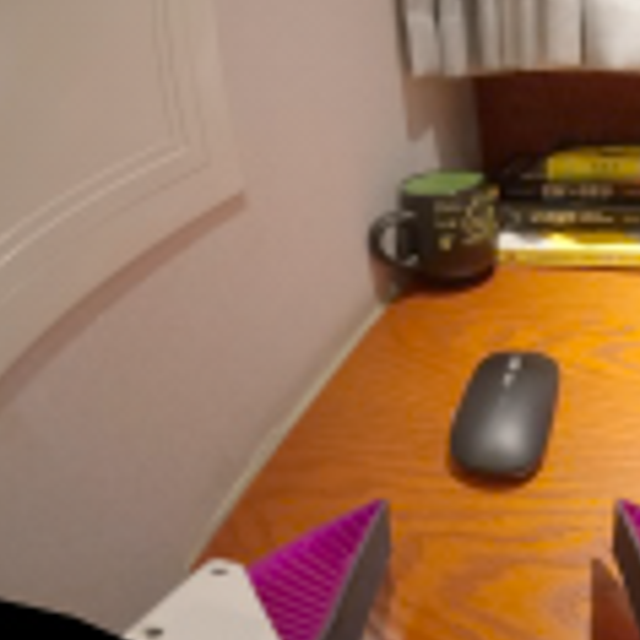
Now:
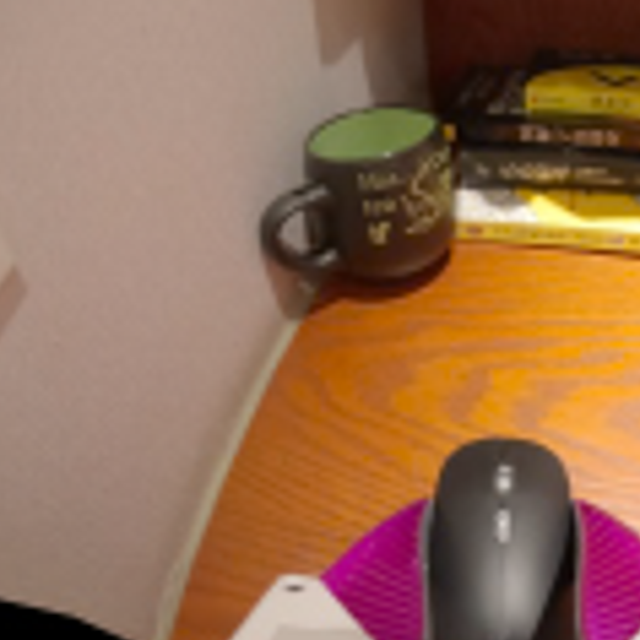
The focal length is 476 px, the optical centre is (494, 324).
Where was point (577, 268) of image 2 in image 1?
[581, 278]
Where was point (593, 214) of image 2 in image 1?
[593, 242]
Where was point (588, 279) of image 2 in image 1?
[588, 283]
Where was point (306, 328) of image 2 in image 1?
[391, 309]
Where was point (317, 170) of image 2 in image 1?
[405, 201]
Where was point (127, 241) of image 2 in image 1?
[299, 209]
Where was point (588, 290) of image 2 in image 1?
[587, 288]
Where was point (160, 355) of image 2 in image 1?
[304, 283]
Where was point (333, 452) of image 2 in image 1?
[405, 369]
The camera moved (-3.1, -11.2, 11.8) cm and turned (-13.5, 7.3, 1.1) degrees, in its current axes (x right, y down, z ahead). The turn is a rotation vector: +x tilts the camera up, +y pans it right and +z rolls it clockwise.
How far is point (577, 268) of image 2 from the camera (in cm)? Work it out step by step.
Same point in image 1: (581, 278)
Lens distortion: small
Without the rotation = (581, 278) rotated by (13.5, -7.3, -1.1) degrees = (520, 160)
Parallax in y = 160 - 268 = -108 px
Pixels from centre = 160 - 324 = -164 px
Depth = (focal length * move down - pixels from centre * move ahead) / parallax = (476 * (-11.2) - (-164) * 11.8) / (-108) = (-5331.2 - (-1935.2)) / (-108) = -3396 / (-108) = 31.4 cm
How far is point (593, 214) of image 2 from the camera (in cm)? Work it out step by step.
Same point in image 1: (593, 242)
Lens distortion: small
Without the rotation = (593, 242) rotated by (13.5, -7.3, -1.1) degrees = (533, 120)
Parallax in y = 120 - 214 = -94 px
Pixels from centre = 120 - 324 = -204 px
Depth = (focal length * move down - pixels from centre * move ahead) / parallax = (476 * (-11.2) - (-204) * 11.8) / (-94) = (-5331.2 - (-2407.2)) / (-94) = -2924 / (-94) = 31.1 cm
